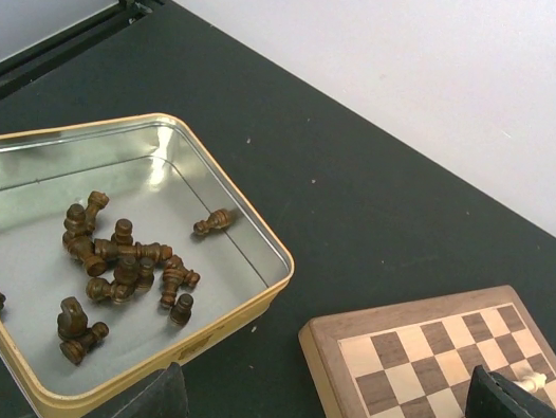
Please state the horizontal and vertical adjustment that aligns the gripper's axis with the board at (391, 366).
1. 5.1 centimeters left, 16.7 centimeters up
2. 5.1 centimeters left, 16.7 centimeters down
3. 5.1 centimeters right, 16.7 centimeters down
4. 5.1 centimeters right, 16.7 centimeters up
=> 3
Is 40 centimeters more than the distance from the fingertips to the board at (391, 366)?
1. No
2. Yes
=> 2
